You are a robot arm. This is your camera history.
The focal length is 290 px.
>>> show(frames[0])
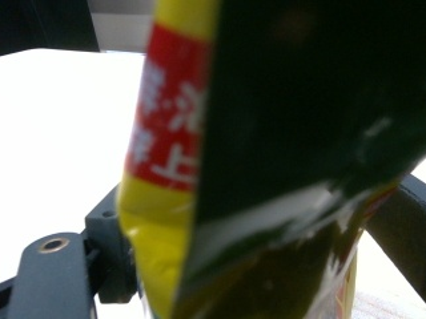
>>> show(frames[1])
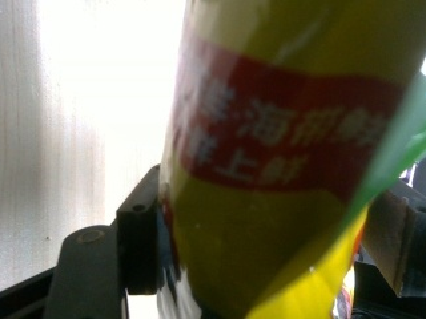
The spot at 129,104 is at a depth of 20.4 cm.
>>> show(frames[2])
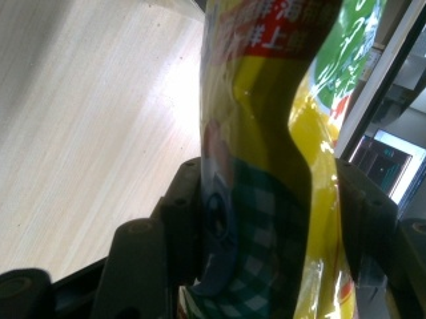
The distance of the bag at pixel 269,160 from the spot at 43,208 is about 21.6 cm.
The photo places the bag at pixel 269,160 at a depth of 6.6 cm.
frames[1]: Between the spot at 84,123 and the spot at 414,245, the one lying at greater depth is the spot at 84,123.
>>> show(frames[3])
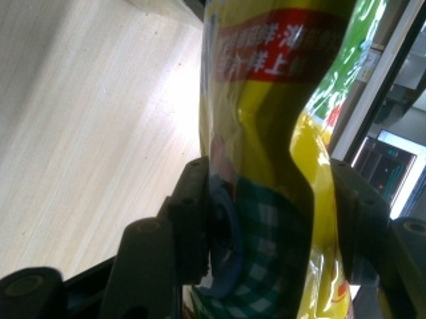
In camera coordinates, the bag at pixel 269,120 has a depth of 6.3 cm.
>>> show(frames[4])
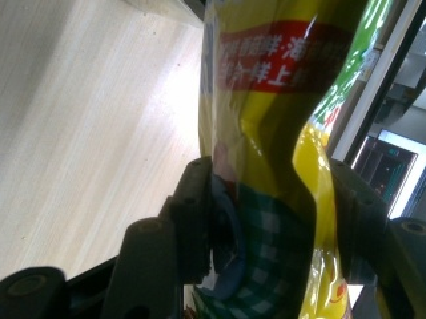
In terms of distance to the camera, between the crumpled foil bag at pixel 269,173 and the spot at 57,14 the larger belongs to the spot at 57,14.
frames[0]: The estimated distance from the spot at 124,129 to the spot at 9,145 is 9.8 cm.
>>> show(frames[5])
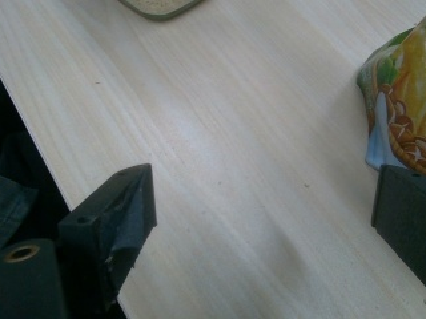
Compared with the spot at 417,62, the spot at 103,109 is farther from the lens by 3.1 cm.
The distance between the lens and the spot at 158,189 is 14.0 cm.
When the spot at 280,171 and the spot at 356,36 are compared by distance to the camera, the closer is the spot at 280,171.
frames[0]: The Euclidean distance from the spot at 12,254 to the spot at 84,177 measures 7.1 cm.
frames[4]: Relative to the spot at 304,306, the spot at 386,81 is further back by 51.8 cm.
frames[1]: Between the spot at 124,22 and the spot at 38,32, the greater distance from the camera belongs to the spot at 124,22.
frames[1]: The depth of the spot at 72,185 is 17.2 cm.
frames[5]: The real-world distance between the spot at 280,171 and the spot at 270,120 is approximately 3.2 cm.
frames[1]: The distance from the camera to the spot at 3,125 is 13.5 cm.
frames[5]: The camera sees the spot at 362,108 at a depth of 17.7 cm.
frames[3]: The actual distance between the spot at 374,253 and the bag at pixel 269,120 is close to 4.4 cm.
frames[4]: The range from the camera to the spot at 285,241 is 6.7 cm.
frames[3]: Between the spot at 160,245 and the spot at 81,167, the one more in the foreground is the spot at 160,245.
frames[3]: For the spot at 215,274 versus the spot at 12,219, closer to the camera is the spot at 215,274.
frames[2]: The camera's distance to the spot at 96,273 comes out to 7.3 cm.
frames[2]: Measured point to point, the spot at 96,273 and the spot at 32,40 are 14.9 cm apart.
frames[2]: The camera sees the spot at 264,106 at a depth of 6.5 cm.
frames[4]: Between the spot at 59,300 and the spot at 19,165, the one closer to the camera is the spot at 59,300.
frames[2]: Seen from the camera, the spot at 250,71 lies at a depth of 6.5 cm.
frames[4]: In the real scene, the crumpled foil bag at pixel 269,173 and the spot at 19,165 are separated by 18.4 cm, point to point.
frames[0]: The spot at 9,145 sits 27.4 cm from the camera.
